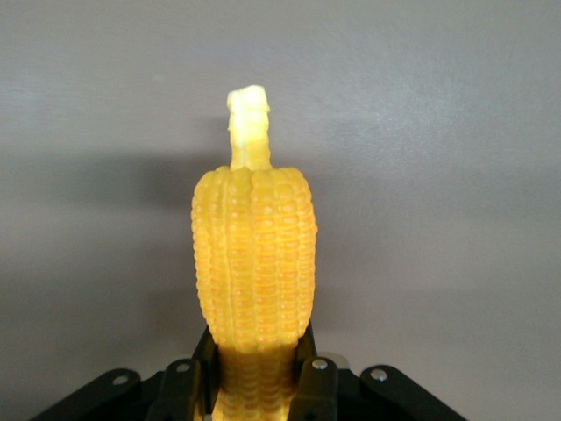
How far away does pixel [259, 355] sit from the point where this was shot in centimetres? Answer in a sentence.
Pixel [259, 355] appears at a camera distance of 12.9 cm.
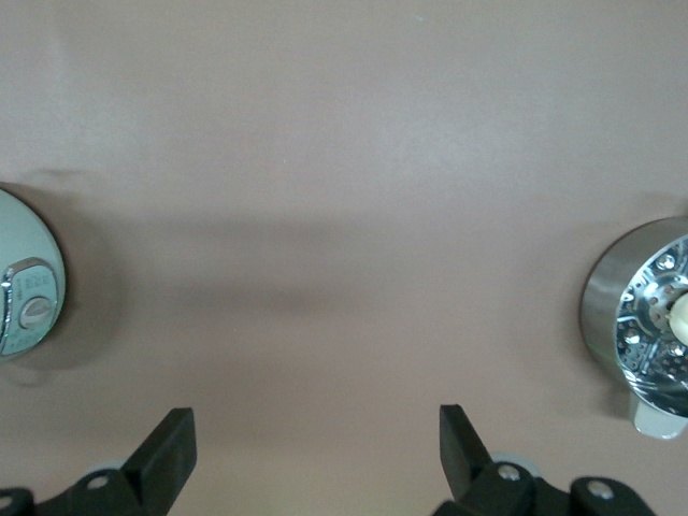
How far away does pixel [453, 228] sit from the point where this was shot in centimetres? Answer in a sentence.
Pixel [453, 228] appears at a camera distance of 53.4 cm.
